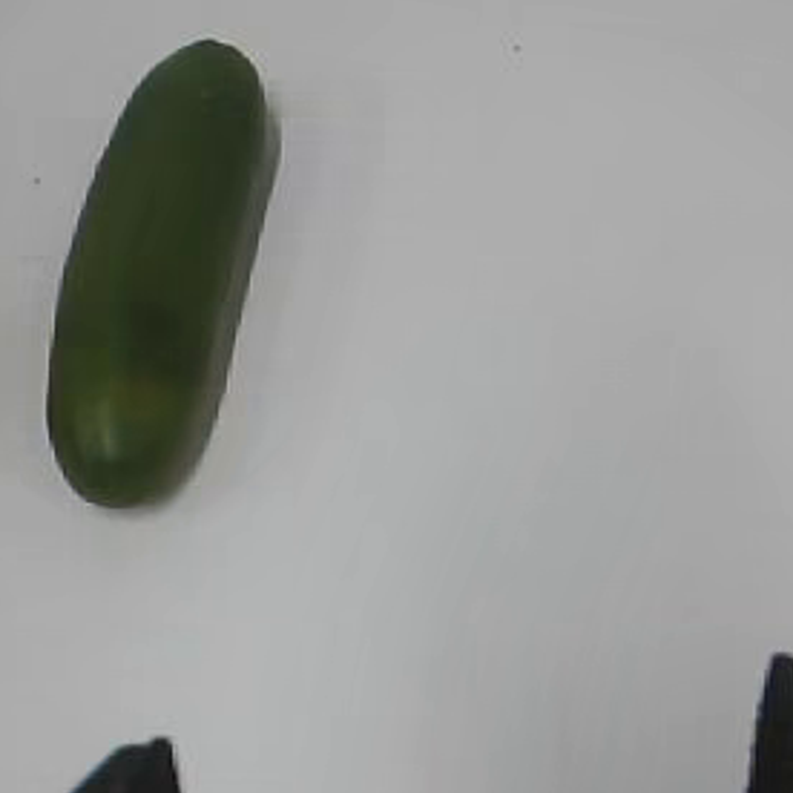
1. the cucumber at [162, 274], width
Roughly 5.5 centimetres.
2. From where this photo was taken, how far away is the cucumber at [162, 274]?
About 40.4 centimetres from the camera.
